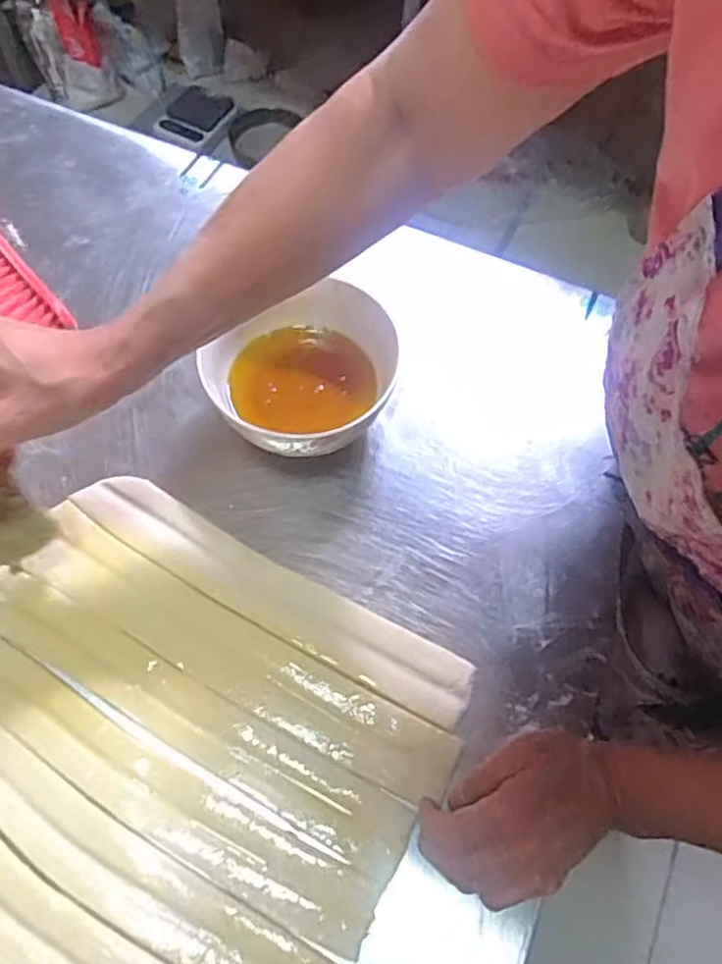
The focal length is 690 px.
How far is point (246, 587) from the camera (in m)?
0.49
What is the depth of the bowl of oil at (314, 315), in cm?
54.8
